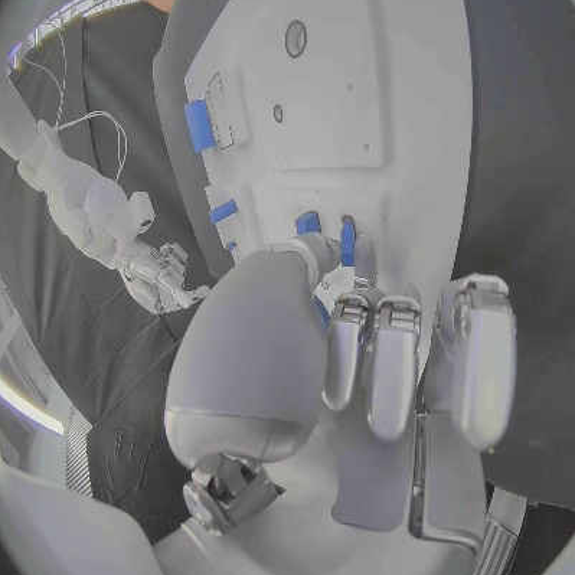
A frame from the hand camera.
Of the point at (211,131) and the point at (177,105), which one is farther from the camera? the point at (177,105)
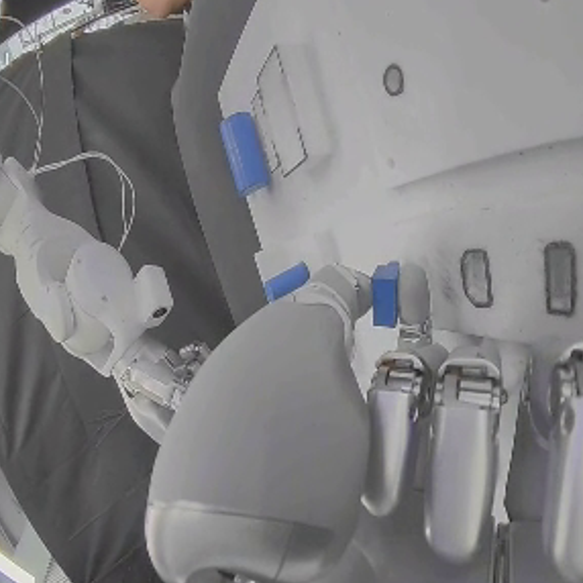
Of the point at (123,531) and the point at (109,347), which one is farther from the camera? the point at (123,531)
